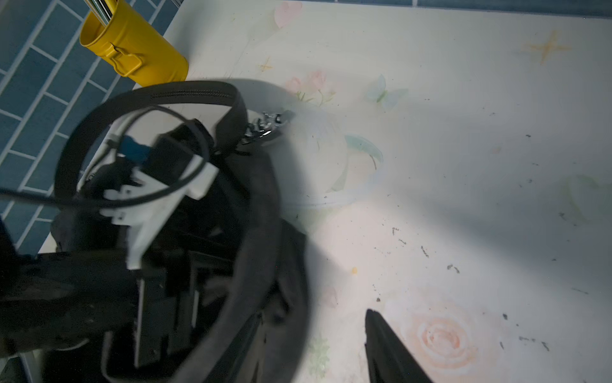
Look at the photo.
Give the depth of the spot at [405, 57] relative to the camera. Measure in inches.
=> 10.2 in
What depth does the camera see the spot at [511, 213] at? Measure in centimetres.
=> 18.2 cm
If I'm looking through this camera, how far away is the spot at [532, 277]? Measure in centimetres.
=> 16.6 cm
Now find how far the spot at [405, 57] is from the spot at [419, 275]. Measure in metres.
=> 0.229 m
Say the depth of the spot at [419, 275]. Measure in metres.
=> 0.192 m
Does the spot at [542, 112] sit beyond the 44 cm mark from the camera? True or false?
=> False
